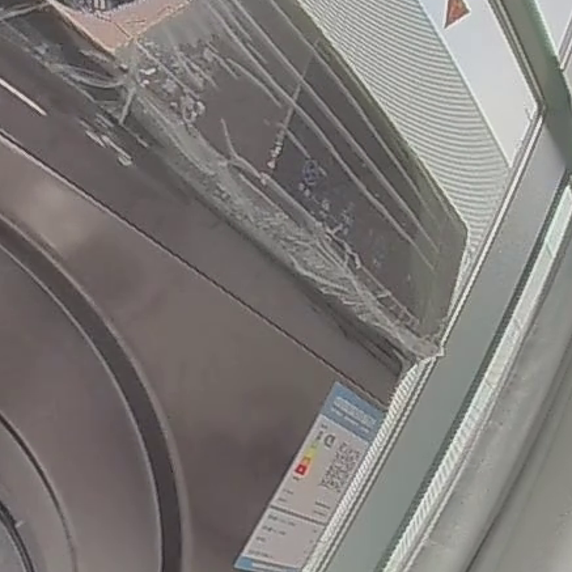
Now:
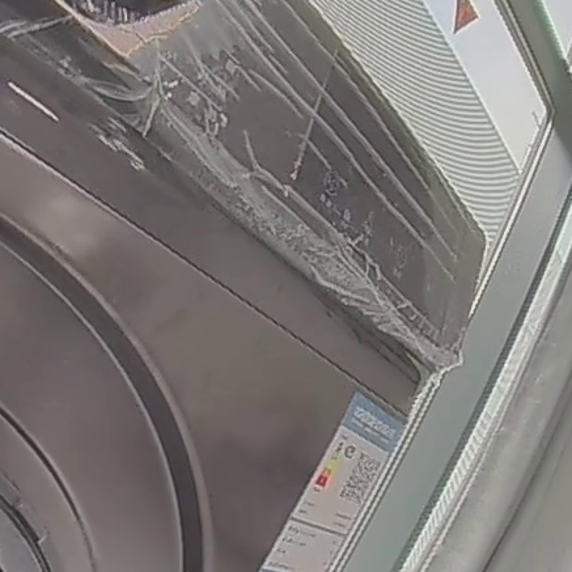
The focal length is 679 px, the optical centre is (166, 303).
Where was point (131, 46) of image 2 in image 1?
[111, 37]
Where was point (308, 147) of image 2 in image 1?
[286, 136]
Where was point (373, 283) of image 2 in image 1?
[352, 272]
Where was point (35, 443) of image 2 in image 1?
[12, 427]
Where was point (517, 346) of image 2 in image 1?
[505, 340]
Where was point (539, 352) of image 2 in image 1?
[528, 347]
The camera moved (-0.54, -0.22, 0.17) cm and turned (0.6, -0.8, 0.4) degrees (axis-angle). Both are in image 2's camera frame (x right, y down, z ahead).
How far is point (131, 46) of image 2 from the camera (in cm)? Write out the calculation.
Same point in image 1: (111, 37)
Lens distortion: too large to triangulate
Depth by eye ≈ 21.0 cm
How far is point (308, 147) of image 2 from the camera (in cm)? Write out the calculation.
Same point in image 1: (286, 136)
Lens distortion: small
With the camera's turn undone = (286, 136) rotated by (-0.6, 0.8, -0.4) degrees = (294, 142)
Parallax in x = 294 − 308 = -14 px
Pixels from centre = 294 − 166 = 128 px
Depth = (focal length × move right − pixels from centre × move ahead) ÷ parallax = (679 × (-0.54) − 128 × 0.17) ÷ (-14) = (-366.66 − 21.76) ÷ (-14) = -388.42 ÷ (-14) = 27.7 cm
